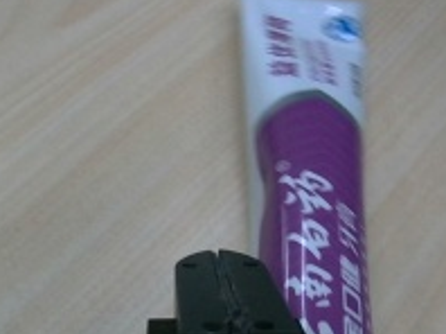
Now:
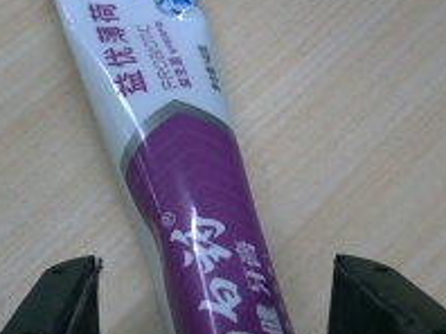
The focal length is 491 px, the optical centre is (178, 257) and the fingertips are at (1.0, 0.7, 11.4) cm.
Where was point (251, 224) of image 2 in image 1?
[355, 195]
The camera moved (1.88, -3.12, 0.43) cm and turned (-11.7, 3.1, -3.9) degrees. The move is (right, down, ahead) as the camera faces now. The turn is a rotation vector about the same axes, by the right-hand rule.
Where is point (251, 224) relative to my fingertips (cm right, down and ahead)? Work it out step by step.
Same point in image 1: (355, 195)
Lens distortion: small
Corrected for the turn = (355, 195) rotated by (11.7, -3.1, 3.9) degrees = (340, 103)
Shift in y = 103 − 224 = -121 px
Pixels from centre = 103 − 257 = -154 px
Depth = (focal length × move down − pixels from centre × move ahead) / shift = (491 × (-3.12) − (-154) × 0.43) / (-121) = (-1531.92 − (-66.22)) / (-121) = -1465.7 / (-121) = 12.1 cm
Right of the camera = (x − centre x) × depth / focal length = (251 − 178) × 12.1 / 491 = 1.8 cm
Down from the camera = (y − centre y) × depth / focal length = (224 − 257) × 12.1 / 491 = -0.8 cm
From the fingertips = (right, down, depth) − fingertips = (1.8, -0.8, 12.1) − (1.0, 0.7, 11.4) = (0.8, -1.5, 0.7) cm
Between the fingers? maybe
